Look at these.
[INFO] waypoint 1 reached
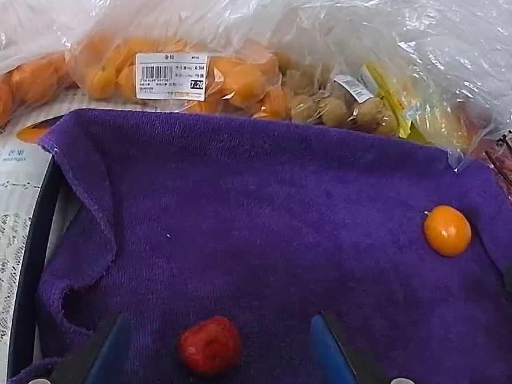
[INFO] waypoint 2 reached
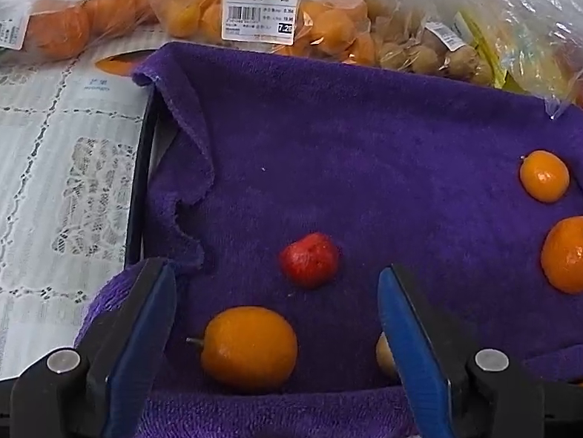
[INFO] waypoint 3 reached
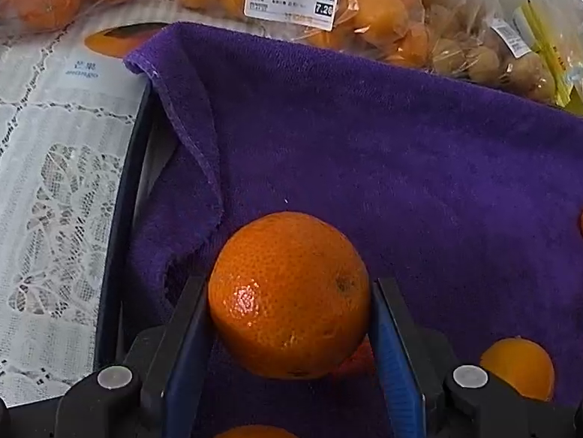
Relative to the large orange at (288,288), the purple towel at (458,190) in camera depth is farther.
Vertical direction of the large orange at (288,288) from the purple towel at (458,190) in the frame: down
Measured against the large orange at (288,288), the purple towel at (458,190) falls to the right in the image.
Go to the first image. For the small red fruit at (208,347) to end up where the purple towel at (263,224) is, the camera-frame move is 2.9 centimetres to the right, 4.7 centimetres up and 7.3 centimetres forward.
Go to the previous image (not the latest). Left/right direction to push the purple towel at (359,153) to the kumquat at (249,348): left.
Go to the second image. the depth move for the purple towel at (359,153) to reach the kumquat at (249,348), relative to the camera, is closer
